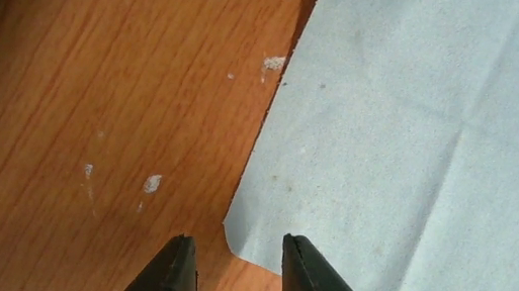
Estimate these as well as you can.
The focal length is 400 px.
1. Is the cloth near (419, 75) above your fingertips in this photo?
Yes.
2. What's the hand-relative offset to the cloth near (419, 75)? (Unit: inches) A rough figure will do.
Right: 2 inches, then up: 1 inch, then forward: 1 inch.
